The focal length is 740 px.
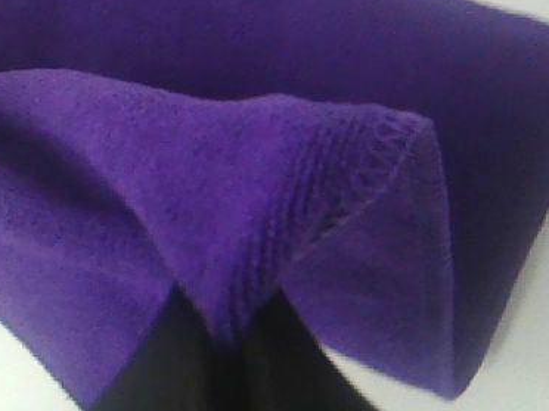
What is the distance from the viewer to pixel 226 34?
0.828ft

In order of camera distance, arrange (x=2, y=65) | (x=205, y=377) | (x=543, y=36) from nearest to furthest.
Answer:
1. (x=205, y=377)
2. (x=543, y=36)
3. (x=2, y=65)

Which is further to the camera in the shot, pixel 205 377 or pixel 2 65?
pixel 2 65

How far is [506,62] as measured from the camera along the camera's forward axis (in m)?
0.230

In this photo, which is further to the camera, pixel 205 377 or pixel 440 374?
pixel 440 374

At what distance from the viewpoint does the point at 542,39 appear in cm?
22.6

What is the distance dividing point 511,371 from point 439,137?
72 millimetres

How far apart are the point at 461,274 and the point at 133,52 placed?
0.134 meters

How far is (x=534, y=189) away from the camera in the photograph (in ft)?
0.749

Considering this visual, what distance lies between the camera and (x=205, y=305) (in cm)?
10.1

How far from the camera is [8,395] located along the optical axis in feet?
0.909

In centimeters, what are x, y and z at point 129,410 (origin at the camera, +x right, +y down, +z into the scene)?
(-1.5, 2.1, 7.9)

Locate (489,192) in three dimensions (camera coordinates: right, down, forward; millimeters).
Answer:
(65, -4, 232)

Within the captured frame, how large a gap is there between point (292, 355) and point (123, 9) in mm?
202

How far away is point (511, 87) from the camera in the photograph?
9.04 inches

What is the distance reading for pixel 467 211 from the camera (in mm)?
233

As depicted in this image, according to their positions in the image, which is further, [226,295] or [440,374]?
[440,374]

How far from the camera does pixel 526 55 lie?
8.96 inches

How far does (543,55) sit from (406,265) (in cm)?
7.6

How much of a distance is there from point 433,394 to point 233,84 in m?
0.117

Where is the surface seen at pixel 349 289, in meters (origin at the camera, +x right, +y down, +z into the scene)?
(0.023, 0.025, 0.233)

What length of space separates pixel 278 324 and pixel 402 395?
0.511 ft

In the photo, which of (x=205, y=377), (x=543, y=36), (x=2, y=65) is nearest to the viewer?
(x=205, y=377)
